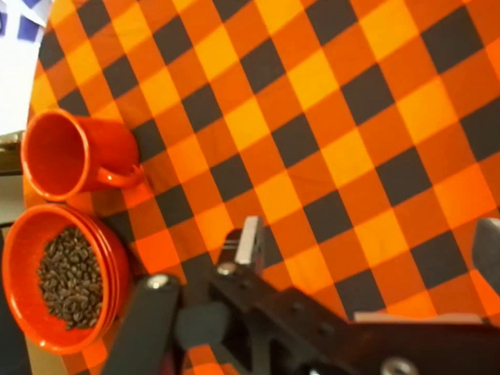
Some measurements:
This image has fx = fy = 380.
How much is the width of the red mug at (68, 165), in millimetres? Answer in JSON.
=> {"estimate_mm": 77}
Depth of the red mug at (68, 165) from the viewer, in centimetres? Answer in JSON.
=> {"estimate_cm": 43.3}
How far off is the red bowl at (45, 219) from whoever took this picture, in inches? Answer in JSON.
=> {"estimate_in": 17.7}
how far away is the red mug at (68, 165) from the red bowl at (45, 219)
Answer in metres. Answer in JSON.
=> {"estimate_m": 0.075}
